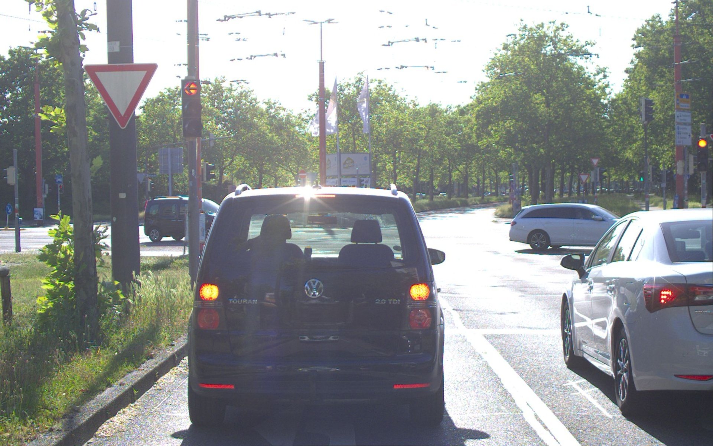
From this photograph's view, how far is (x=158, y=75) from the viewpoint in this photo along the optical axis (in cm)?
1453

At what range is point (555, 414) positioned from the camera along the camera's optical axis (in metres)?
9.15

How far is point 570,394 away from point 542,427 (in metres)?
1.61

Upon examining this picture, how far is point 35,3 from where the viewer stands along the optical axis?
12089 millimetres

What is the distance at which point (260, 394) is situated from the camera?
26.2 feet

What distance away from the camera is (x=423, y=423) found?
327 inches

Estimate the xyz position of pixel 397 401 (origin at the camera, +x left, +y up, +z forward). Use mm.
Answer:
(-274, -1138, 7980)

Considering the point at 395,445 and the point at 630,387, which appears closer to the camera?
the point at 395,445

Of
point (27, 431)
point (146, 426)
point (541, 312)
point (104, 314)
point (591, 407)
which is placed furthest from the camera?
point (541, 312)

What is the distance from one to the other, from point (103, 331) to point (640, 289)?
220 inches

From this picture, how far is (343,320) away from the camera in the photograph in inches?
318

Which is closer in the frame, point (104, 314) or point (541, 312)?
point (104, 314)

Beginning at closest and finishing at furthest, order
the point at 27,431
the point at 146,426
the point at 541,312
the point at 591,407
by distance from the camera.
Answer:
the point at 27,431
the point at 146,426
the point at 591,407
the point at 541,312

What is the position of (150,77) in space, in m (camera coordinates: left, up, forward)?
(2.32, 1.59, 14.49)

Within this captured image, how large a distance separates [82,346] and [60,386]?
283 centimetres

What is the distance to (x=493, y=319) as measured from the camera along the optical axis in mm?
16622

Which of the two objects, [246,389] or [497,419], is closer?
[246,389]

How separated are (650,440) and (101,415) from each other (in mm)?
3605

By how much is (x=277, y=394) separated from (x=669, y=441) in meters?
2.55

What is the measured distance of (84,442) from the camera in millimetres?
7716

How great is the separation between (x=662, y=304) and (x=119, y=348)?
5.66 m

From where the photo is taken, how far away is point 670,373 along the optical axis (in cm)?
828

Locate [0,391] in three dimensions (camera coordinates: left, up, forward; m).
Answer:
(2.41, -1.17, 8.68)
